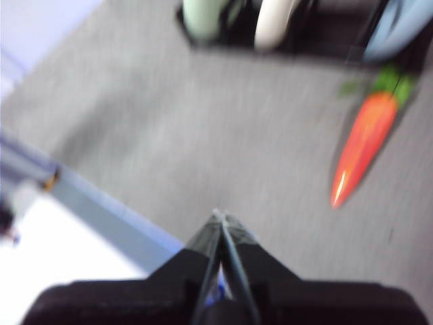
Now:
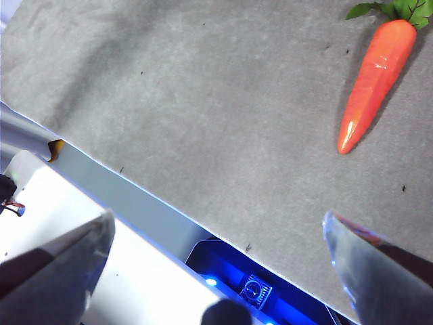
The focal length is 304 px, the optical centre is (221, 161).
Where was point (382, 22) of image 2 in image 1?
[367, 103]
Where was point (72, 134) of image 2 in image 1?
[80, 167]
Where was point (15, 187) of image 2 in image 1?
[15, 212]
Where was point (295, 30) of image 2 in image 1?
[294, 102]
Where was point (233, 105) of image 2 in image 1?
[237, 157]
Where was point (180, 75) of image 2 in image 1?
[191, 127]
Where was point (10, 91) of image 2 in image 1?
[23, 123]
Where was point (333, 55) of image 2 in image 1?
[326, 125]
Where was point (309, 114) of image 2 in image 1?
[304, 173]
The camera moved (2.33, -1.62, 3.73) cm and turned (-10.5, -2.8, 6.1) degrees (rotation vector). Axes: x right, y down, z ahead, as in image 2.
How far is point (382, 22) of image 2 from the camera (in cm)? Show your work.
In image 1: (367, 103)
Lens distortion: small
Corrected for the turn = (367, 103) rotated by (10.5, 2.8, -6.1) degrees = (384, 22)
Disparity in x = 384 - 382 = 2 px, too small to triangulate
Estimated depth ≈ 34.3 cm
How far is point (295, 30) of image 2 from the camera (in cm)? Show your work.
In image 1: (294, 102)
Lens distortion: small
Corrected for the turn = (294, 102) rotated by (10.5, 2.8, -6.1) degrees = (304, 31)
Disparity in x = 304 - 295 = 9 px, too small to triangulate
Estimated depth ≈ 38.6 cm
